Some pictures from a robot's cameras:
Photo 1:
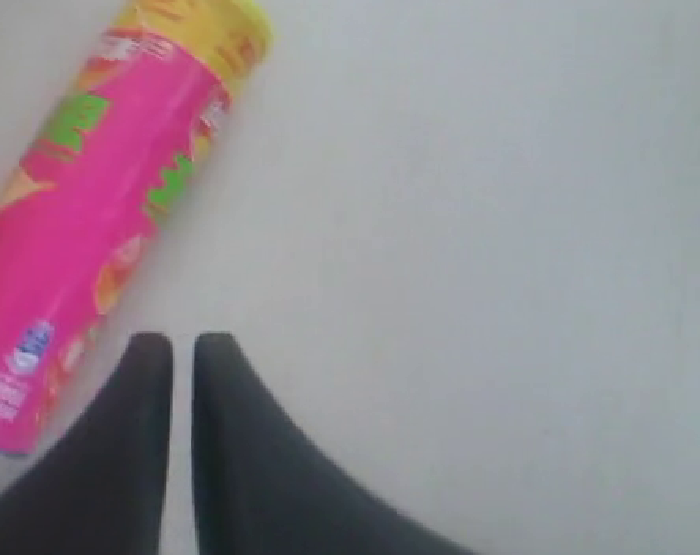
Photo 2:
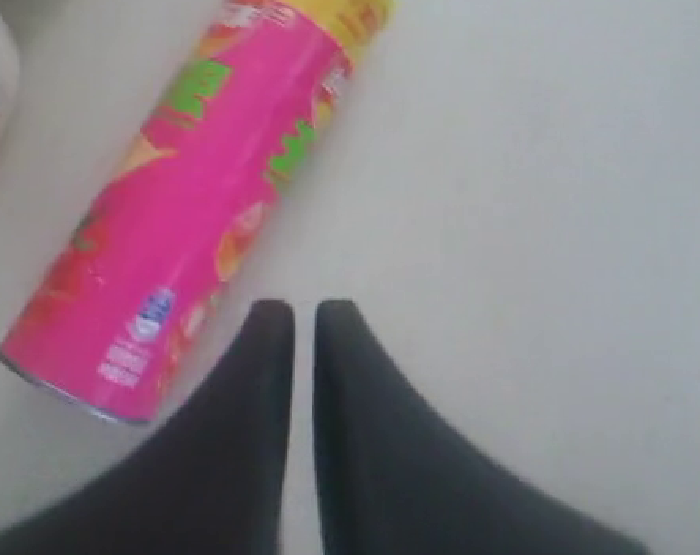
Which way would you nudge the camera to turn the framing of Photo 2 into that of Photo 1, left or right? right
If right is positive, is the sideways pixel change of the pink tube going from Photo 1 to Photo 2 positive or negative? positive
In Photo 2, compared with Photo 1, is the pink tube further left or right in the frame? right
